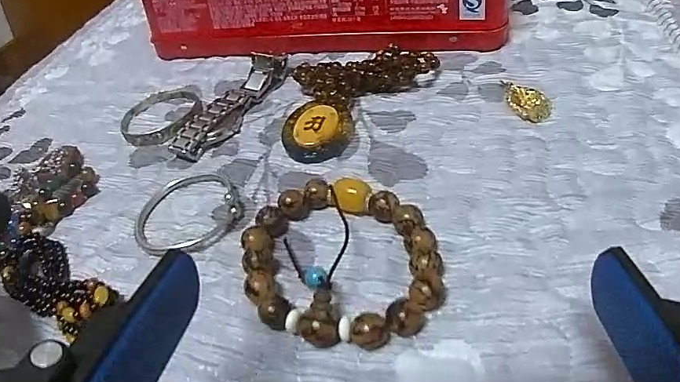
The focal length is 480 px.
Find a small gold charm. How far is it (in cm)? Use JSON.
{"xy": [531, 105], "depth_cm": 22.8}
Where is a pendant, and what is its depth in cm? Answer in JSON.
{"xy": [317, 129], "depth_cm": 22.2}
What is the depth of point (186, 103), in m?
0.263
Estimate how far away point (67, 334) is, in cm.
13.3
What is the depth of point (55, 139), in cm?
24.6
